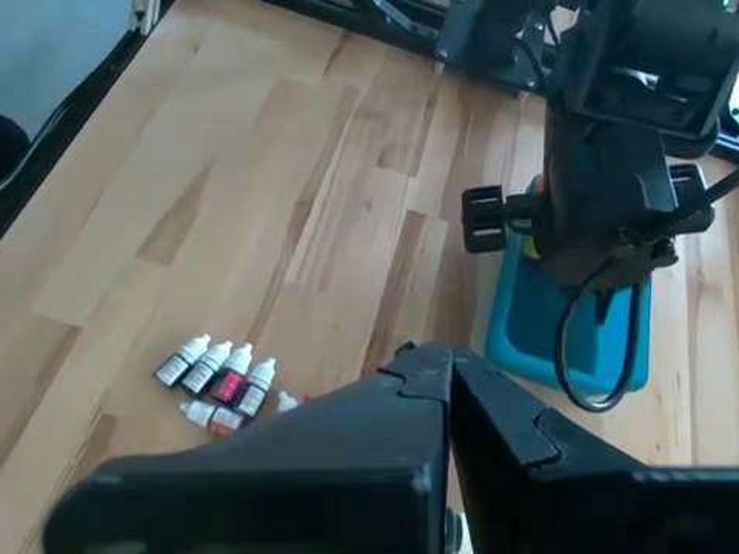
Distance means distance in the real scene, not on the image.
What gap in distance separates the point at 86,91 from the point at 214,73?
12.3 centimetres

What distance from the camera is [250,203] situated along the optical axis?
1.575 feet

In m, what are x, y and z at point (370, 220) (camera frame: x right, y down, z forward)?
(0.002, -0.055, 0.492)

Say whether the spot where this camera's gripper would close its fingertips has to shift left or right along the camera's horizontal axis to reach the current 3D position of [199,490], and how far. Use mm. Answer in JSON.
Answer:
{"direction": "left", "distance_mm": 30}

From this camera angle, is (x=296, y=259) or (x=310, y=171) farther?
(x=310, y=171)

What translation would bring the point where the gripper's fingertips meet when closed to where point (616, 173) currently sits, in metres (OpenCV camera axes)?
(0.106, -0.071, 0.134)

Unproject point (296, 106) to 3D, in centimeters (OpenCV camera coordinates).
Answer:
(-7.7, -18.1, 53.8)

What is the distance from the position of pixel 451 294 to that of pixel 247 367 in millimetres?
195

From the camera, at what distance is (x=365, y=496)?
35mm

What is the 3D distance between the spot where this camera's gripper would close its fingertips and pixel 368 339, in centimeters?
33.4

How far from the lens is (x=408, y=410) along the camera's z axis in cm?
7.2

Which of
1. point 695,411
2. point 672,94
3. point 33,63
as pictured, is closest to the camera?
point 672,94

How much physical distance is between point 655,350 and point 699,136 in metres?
0.29

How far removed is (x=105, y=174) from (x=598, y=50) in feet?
1.39

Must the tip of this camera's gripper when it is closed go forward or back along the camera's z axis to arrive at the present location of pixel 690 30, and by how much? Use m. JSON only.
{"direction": "forward", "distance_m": 0.117}

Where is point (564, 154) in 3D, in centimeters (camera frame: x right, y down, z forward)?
(10.7, -6.7, 26.6)

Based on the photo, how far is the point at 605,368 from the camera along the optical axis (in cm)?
40.8

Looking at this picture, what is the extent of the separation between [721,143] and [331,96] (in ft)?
1.58

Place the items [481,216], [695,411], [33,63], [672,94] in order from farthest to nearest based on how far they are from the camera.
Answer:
[33,63]
[695,411]
[481,216]
[672,94]

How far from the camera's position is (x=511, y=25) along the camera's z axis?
1.788 ft

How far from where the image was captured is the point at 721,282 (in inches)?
20.63

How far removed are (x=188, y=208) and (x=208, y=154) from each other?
0.209ft

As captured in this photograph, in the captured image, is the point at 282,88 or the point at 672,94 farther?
the point at 282,88

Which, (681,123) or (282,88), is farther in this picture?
(282,88)

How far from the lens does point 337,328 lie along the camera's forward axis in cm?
44.0

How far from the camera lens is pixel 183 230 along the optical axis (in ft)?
1.51

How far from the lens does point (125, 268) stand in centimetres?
43.7
